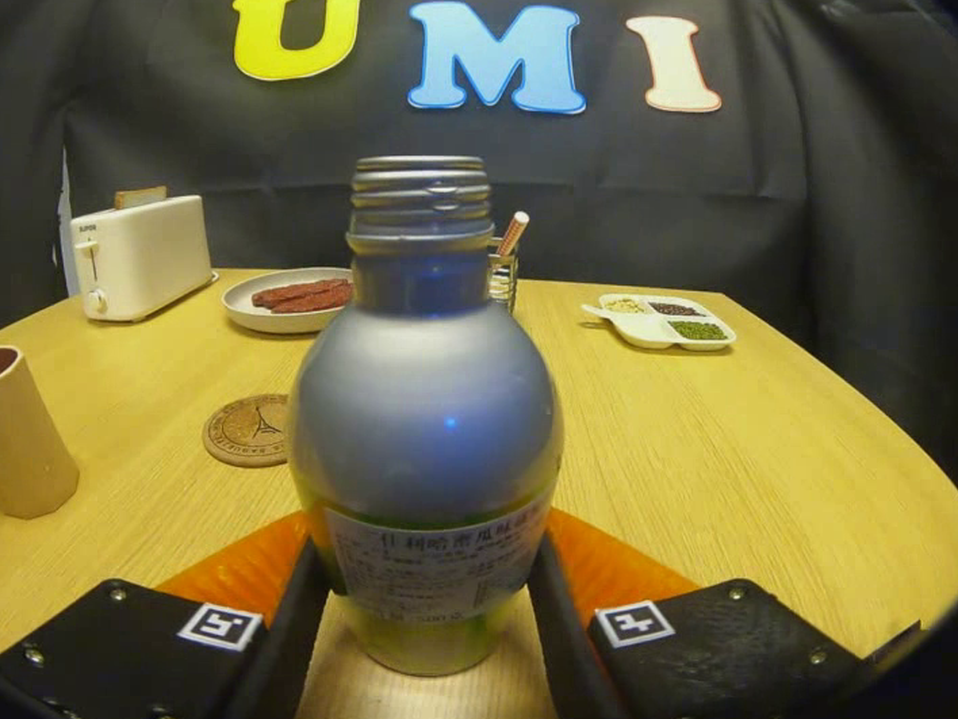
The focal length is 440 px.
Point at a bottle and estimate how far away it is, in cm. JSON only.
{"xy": [425, 406], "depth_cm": 7.6}
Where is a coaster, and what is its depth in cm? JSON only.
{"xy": [244, 427], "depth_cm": 28.1}
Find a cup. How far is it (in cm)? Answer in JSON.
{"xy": [504, 264], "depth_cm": 42.6}
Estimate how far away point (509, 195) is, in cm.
73.4
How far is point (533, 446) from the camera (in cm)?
8.3
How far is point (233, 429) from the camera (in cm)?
27.6
